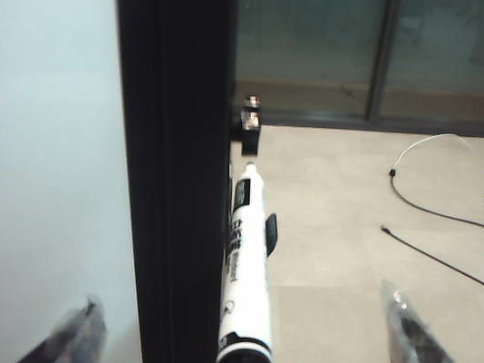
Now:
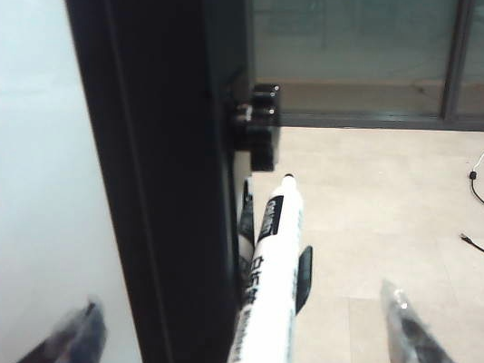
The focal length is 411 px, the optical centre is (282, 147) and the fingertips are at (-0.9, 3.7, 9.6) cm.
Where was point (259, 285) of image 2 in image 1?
[241, 237]
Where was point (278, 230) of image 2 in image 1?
[250, 202]
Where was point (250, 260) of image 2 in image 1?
[231, 223]
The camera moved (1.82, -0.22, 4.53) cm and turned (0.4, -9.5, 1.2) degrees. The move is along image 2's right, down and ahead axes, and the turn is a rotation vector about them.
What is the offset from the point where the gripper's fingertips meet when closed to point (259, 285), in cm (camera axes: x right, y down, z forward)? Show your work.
Match in image 1: (241, 237)
Lens distortion: small
With the camera's turn undone = (241, 237) rotated by (-0.4, 9.5, -1.2) degrees = (311, 240)
Disparity in x = 311 - 259 = 52 px
Pixels from centre = 311 - 282 = 29 px
Depth = (focal length · move right - pixels from centre · move ahead) / disparity = (411 · 1.82 - 29 · 4.53) / 52 = (748.02 - 131.37) / 52 = 616.65 / 52 = 11.9 cm
Right of the camera = (x - centre x) · depth / focal length = (259 - 282) · 11.9 / 411 = -0.7 cm
Down from the camera = (y - centre y) · depth / focal length = (285 - 147) · 11.9 / 411 = 4.0 cm
Offset = (right, down, depth) - fingertips = (-0.7, 4.0, 11.9) - (-0.9, 3.7, 9.6) = (0.2, 0.3, 2.3) cm
If I closed now, would that point be between the fingertips? no
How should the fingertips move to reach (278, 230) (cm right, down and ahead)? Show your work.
Match in image 1: (250, 202)
Lens distortion: small
With the camera's turn undone = (250, 202) rotated by (-0.4, 9.5, -1.2) degrees = (319, 205)
Disparity in x = 319 - 278 = 41 px
Pixels from centre = 319 - 282 = 37 px
Depth = (focal length · move right - pixels from centre · move ahead) / disparity = (411 · 1.82 - 37 · 4.53) / 41 = (748.02 - 167.61) / 41 = 580.41 / 41 = 14.2 cm
Right of the camera = (x - centre x) · depth / focal length = (278 - 282) · 14.2 / 411 = -0.1 cm
Down from the camera = (y - centre y) · depth / focal length = (230 - 147) · 14.2 / 411 = 2.9 cm
Offset = (right, down, depth) - fingertips = (-0.1, 2.9, 14.2) - (-0.9, 3.7, 9.6) = (0.8, -0.8, 4.6) cm
If I closed now, would that point be between the fingertips? no
